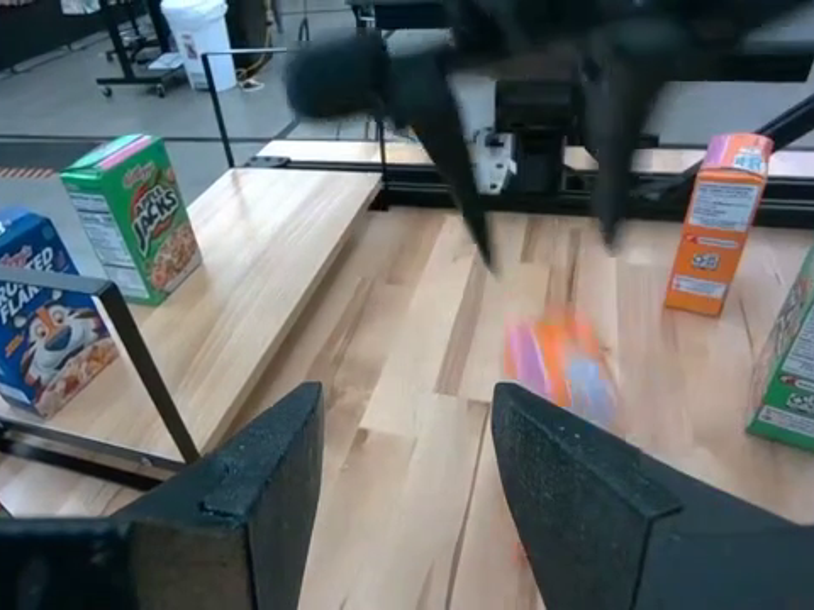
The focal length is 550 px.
Could the gripper sweep through the whole right half of the photo and hit the green cereal box located at (x=119, y=180)?
no

Hooking the green cereal box located at (x=119, y=180) and towing it rightward across the picture would take it which way, away from the centre or toward the centre?
toward the centre

